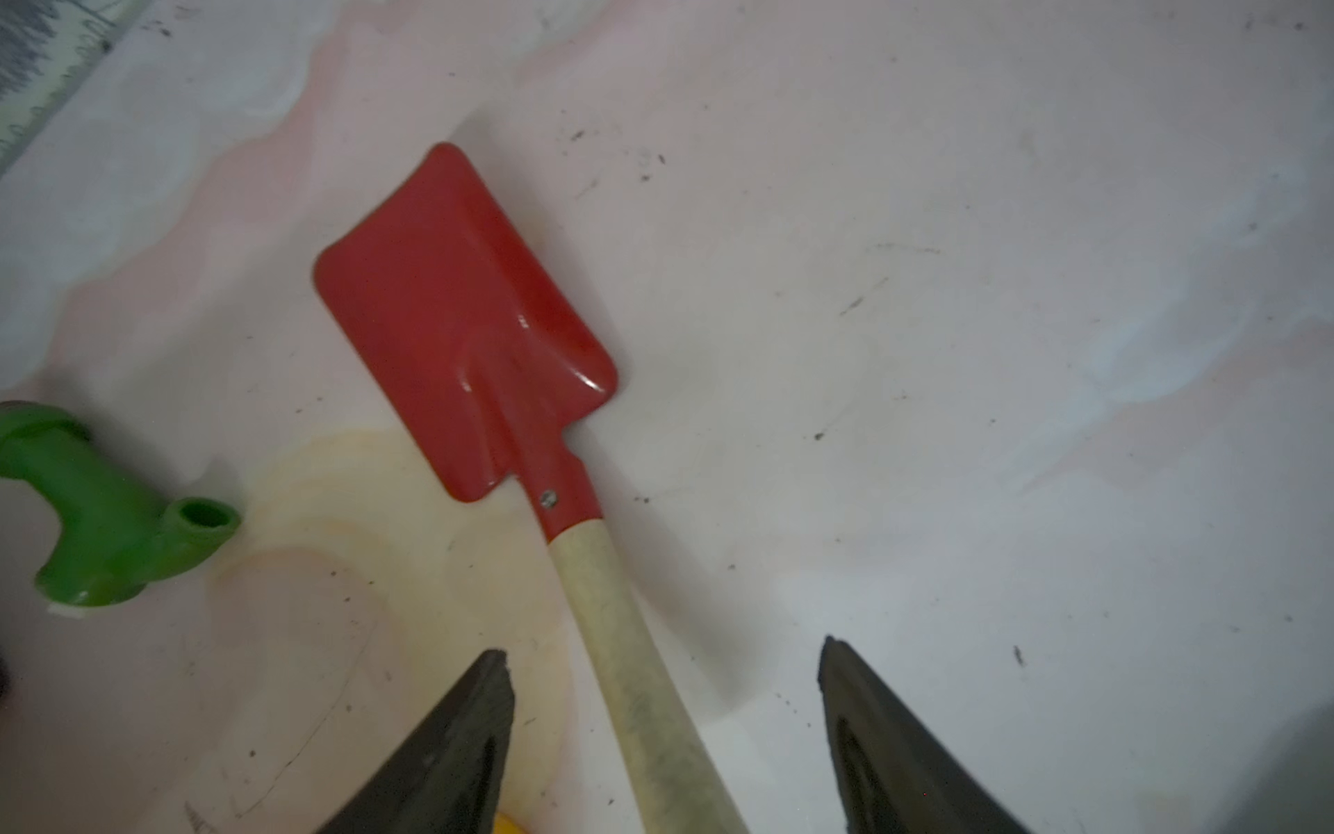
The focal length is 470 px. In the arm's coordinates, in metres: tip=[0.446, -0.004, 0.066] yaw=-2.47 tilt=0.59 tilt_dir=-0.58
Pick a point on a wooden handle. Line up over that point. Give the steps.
Wooden handle: at (683, 797)
Going straight down, the gripper lands at: (696, 600)
Error right in the picture: about 0.004 m
Error up in the picture: about -0.025 m
Picture right, in the arm's axes = (cos(yaw), sin(yaw)) = (cos(-2.47), sin(-2.47)) = (-0.783, -0.622)
Picture up, in the arm's axes = (-sin(yaw), cos(yaw)) = (0.622, -0.783)
Move = error right * picture right + error up * picture up = 0.004 * (-0.783, -0.622) + (-0.025) * (0.622, -0.783) = (-0.019, 0.017) m
New position = tip + move = (0.446, -0.004) + (-0.019, 0.017) = (0.427, 0.013) m
Distance to move = sqrt((-0.019)^2 + 0.017^2) = 0.025 m
Lined up to begin with (within 0.02 m)? 0.025 >= 0.02, so no
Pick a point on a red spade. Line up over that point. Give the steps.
Red spade: at (483, 357)
Going straight down, the gripper lands at: (696, 600)
Error right in the picture: about -0.065 m
Error up in the picture: about 0.069 m
Picture right, in the arm's axes = (cos(yaw), sin(yaw)) = (cos(-2.47), sin(-2.47)) = (-0.783, -0.622)
Picture up, in the arm's axes = (-sin(yaw), cos(yaw)) = (0.622, -0.783)
Move = error right * picture right + error up * picture up = -0.065 * (-0.783, -0.622) + 0.069 * (0.622, -0.783) = (0.094, -0.014) m
New position = tip + move = (0.446, -0.004) + (0.094, -0.014) = (0.540, -0.018) m
Distance to move = sqrt(0.094^2 + (-0.014)^2) = 0.095 m
Lined up to begin with (within 0.02 m)? 0.095 >= 0.02, so no
